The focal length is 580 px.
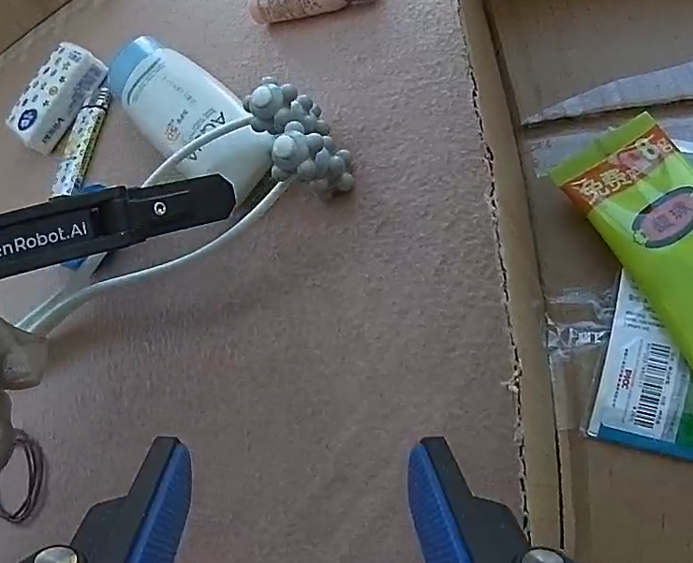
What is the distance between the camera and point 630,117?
7.69 inches

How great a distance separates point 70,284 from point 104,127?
0.361ft

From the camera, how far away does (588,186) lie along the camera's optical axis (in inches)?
7.08

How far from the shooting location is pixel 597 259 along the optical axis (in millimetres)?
184

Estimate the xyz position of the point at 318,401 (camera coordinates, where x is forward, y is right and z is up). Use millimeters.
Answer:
(214, -10, -45)

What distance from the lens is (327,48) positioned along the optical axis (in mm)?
279

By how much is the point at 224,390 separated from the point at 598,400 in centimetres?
14.7

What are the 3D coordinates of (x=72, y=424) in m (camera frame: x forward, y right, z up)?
(0.262, -0.137, -0.072)

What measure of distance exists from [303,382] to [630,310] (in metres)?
0.12

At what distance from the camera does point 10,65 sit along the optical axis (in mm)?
461

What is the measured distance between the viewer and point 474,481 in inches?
7.14

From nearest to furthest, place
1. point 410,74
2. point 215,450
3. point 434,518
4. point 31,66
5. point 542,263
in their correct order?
point 434,518, point 542,263, point 215,450, point 410,74, point 31,66

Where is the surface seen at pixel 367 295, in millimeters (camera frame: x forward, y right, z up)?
(222, 8, -5)

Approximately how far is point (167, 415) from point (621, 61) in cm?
24.4

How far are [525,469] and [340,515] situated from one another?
0.10 meters

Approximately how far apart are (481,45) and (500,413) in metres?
0.12

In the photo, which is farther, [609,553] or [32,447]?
[32,447]

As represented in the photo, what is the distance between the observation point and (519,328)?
135mm

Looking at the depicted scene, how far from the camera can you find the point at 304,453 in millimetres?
209

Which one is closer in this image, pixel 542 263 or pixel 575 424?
pixel 575 424

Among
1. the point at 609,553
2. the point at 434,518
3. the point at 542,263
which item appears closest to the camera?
the point at 434,518

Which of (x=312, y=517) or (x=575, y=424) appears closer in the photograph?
(x=575, y=424)

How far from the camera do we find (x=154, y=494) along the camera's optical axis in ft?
0.31
